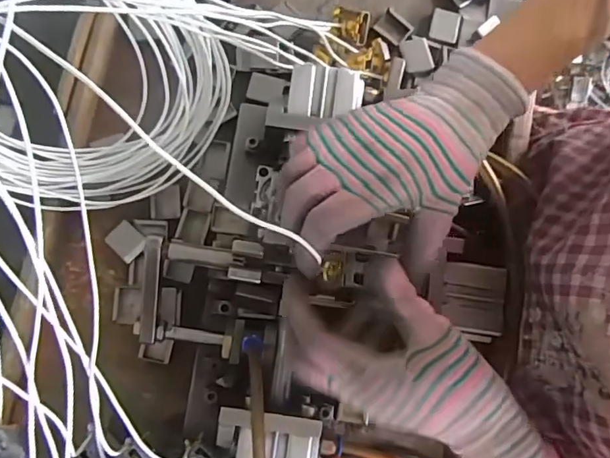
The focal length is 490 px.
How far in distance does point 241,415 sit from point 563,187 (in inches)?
10.72

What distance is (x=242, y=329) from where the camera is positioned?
0.383 m

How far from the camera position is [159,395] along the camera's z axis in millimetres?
420

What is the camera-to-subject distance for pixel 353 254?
32.2 cm

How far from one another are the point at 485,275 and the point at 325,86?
0.191m

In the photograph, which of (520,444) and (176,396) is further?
(176,396)

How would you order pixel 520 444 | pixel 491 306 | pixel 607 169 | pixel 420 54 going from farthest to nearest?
pixel 420 54 → pixel 491 306 → pixel 607 169 → pixel 520 444

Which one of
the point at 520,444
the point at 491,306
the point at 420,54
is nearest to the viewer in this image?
the point at 520,444

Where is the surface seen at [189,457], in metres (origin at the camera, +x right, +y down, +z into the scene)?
(-0.086, 0.170, 0.359)

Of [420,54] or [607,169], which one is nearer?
[607,169]

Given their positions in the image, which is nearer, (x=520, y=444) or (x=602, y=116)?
(x=520, y=444)

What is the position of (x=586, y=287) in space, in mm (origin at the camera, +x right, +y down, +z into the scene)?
(155, 33, 281)

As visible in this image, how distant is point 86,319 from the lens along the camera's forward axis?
42.4 centimetres

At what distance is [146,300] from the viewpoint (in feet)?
1.223

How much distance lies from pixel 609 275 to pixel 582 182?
105mm

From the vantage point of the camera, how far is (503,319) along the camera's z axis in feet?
1.282

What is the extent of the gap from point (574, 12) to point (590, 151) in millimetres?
106

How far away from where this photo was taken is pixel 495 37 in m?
0.327

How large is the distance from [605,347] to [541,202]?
12.2cm

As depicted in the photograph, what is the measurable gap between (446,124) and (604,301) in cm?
12.9

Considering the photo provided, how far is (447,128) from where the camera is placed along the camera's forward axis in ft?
0.991

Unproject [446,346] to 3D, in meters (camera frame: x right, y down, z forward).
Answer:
(0.082, 0.069, 0.292)

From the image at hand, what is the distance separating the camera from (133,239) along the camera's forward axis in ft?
1.395
